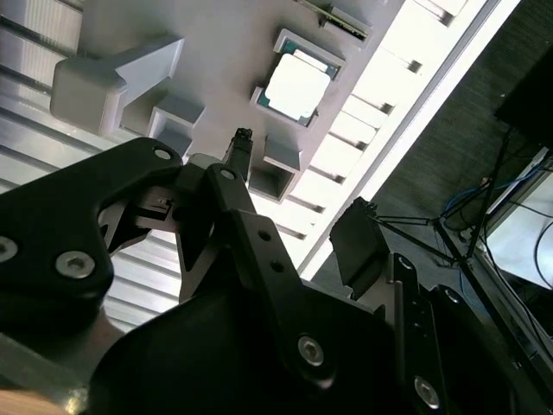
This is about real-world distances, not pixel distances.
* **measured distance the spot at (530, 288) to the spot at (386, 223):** 0.807 meters
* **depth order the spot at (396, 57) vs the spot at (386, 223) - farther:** The spot at (386, 223)
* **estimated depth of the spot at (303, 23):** 0.263 meters
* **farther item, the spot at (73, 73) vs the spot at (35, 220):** The spot at (73, 73)
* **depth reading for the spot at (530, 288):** 1.459 meters
